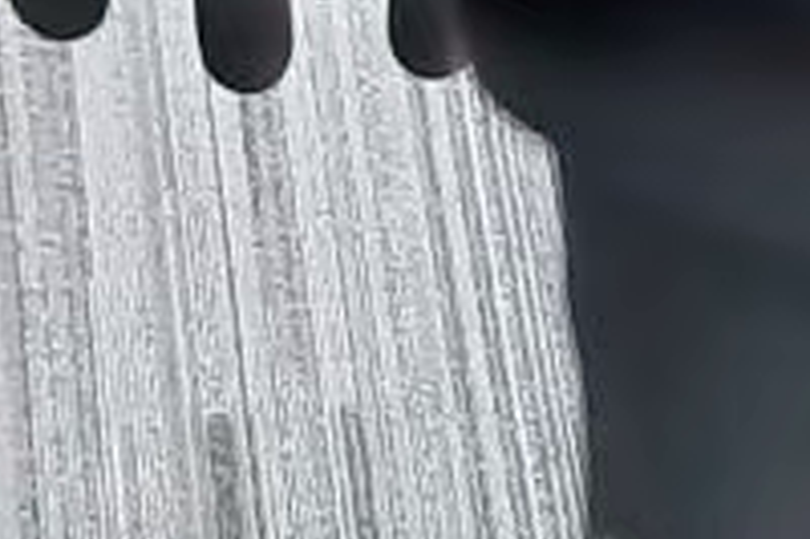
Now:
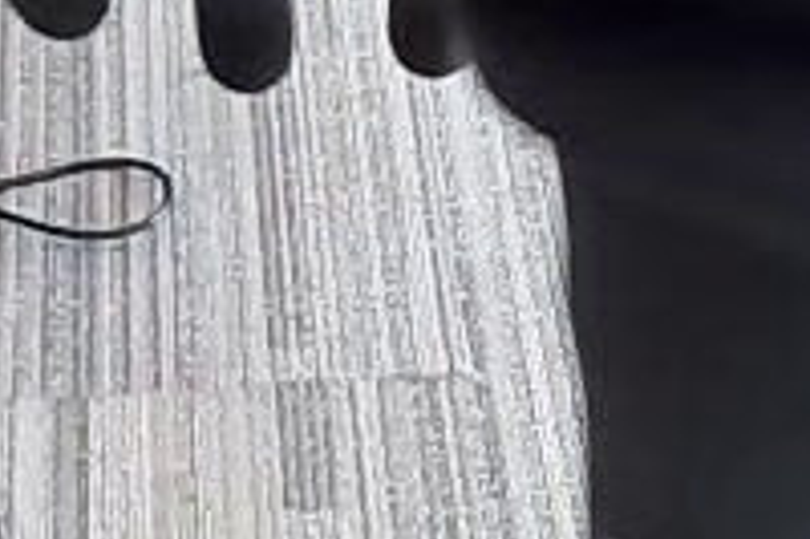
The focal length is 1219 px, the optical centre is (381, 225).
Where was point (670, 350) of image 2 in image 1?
on the gripper
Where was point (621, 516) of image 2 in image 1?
on the gripper
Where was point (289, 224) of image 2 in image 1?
out of view
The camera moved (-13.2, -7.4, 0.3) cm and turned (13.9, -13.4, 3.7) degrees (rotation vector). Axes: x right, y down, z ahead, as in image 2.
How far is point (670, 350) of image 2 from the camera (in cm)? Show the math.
Match in image 1: it moves with the camera, so can't triangulate
Estimated depth ~ 6.0 cm
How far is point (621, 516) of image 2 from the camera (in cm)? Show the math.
Match in image 1: it moves with the camera, so can't triangulate
Estimated depth ~ 6.7 cm
